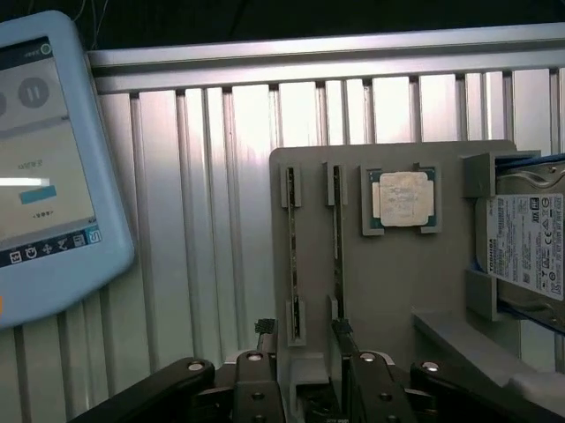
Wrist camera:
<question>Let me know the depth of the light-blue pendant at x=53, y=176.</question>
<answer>26.7 cm.</answer>
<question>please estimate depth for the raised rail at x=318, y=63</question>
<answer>29.5 cm.</answer>
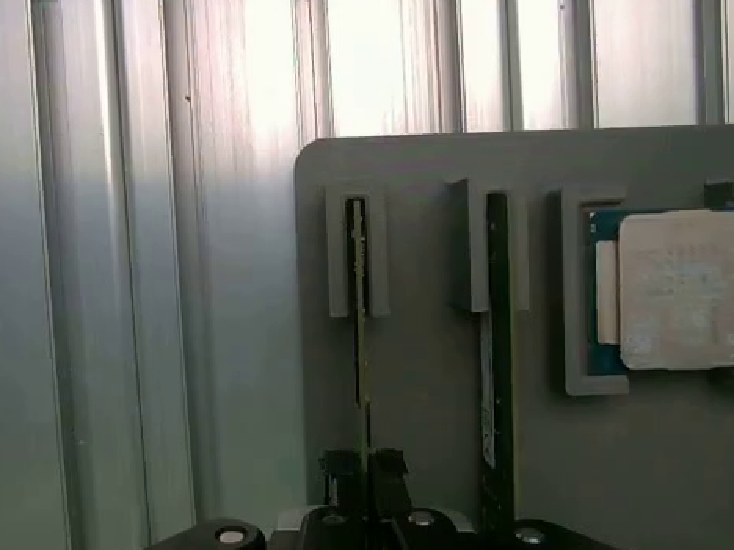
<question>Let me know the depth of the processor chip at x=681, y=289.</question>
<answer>17.2 cm.</answer>
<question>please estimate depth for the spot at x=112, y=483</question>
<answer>18.6 cm.</answer>
